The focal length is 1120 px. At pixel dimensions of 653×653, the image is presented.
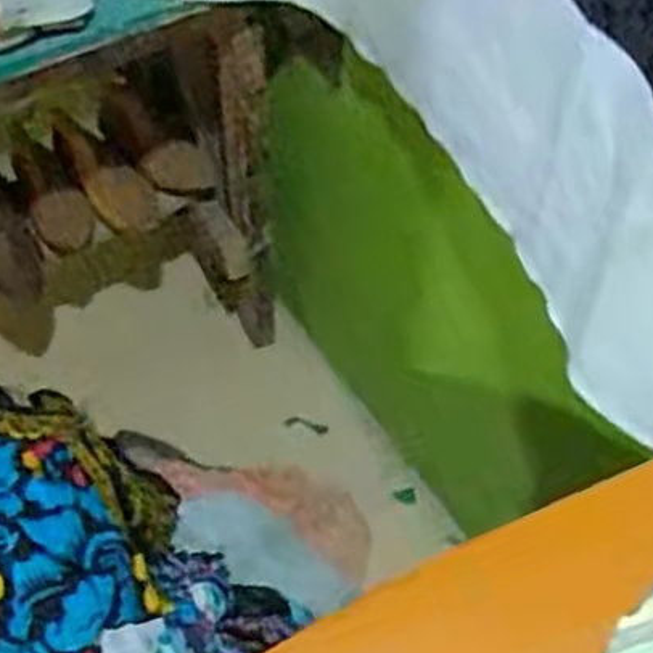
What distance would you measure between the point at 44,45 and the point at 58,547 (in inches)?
22.84

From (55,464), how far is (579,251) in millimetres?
412

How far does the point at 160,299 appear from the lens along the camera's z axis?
1.686 m

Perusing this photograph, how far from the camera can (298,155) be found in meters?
1.384

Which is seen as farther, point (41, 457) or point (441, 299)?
point (441, 299)

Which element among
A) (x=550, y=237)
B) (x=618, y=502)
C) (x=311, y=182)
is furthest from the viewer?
(x=311, y=182)

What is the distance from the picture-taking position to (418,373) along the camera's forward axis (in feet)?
5.246

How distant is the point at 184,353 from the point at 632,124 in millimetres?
1042

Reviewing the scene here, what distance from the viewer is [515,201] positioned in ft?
2.902

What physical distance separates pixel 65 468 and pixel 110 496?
0.063 m

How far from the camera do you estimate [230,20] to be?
4.108 ft

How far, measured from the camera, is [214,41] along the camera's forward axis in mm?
1281

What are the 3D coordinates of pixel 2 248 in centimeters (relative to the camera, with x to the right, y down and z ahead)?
(-42.5, -10.2, 146.7)

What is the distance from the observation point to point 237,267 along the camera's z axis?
5.167ft

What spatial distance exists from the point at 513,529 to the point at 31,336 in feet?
3.651

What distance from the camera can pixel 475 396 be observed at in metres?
1.589

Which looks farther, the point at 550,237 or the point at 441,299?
the point at 441,299

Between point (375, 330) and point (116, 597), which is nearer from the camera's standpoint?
point (116, 597)

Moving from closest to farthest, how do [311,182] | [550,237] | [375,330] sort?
[550,237] < [311,182] < [375,330]

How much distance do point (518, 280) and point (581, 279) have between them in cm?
66.4

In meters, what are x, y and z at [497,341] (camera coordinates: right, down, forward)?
(0.227, 0.023, 1.529)

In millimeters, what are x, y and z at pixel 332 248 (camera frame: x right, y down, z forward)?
(6, -100, 1504)

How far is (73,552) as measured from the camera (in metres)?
0.768
